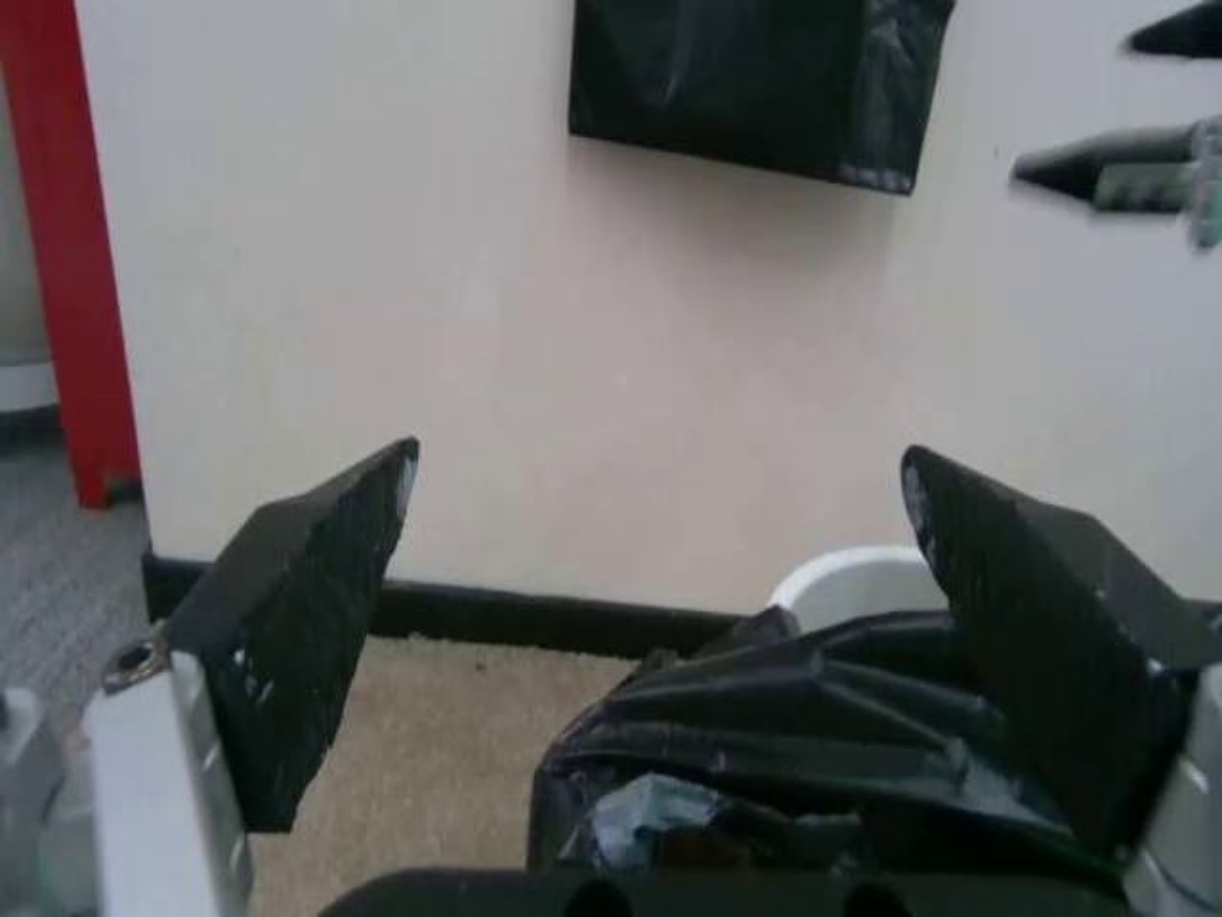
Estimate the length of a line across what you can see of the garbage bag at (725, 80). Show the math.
True span ~ 29.5 cm
Opposite edges: (571, 69), (933, 97)
Span in pixels = sqrt((933 - 571)**2 + (97 - 69)**2) = 363 px
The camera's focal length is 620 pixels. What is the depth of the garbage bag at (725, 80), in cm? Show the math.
Depth = focal length * true span / span in pixels = 620 * 29.5 / 363 = 50.4 cm
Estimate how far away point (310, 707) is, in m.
0.09
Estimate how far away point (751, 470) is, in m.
0.65
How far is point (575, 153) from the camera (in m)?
0.54
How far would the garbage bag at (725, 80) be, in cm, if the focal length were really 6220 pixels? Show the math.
Depth = focal length * true span / span in pixels = 6220 * 29.5 / 363 = 505.5 cm
